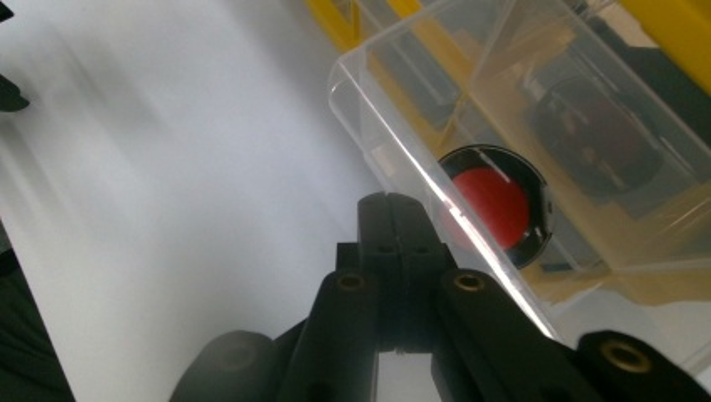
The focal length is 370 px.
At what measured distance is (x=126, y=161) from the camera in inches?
12.45

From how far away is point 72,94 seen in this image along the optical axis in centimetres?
33.3

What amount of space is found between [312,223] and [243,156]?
8.5 cm

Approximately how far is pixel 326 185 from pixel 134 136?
6.99 inches

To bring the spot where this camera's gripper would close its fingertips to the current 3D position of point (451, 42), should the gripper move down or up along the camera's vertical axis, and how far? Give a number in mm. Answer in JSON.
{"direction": "up", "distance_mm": 93}

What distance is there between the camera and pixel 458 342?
0.206ft

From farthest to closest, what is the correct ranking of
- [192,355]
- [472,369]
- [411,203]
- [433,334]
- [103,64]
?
[103,64]
[192,355]
[411,203]
[433,334]
[472,369]

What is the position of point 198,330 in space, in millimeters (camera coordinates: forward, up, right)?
(281, -101, -121)

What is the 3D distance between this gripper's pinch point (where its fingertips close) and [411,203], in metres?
0.01

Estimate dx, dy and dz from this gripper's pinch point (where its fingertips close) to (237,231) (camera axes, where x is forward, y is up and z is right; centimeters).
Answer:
(18.7, -1.9, -10.5)

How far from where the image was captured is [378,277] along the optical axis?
0.269ft

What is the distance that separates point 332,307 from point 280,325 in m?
0.23

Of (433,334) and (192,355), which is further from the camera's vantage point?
(192,355)

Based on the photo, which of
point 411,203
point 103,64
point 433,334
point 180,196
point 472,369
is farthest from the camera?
point 103,64

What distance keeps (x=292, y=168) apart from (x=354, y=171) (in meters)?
0.05

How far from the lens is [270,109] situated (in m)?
0.33

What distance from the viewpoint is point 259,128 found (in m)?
0.32

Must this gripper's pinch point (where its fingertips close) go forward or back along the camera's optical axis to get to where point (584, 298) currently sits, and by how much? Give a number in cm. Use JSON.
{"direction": "forward", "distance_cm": 12.1}

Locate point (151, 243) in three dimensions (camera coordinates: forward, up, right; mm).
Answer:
(298, -36, -167)

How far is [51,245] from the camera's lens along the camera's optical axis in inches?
11.83

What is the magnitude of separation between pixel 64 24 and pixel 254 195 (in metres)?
0.26

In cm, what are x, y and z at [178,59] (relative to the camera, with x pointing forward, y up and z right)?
(34.0, 13.3, -16.5)

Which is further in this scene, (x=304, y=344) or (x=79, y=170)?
(x=79, y=170)

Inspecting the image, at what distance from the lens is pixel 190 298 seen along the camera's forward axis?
287mm

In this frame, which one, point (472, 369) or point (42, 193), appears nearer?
point (472, 369)

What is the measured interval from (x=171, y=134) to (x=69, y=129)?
0.10m

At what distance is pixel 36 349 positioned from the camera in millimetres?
378
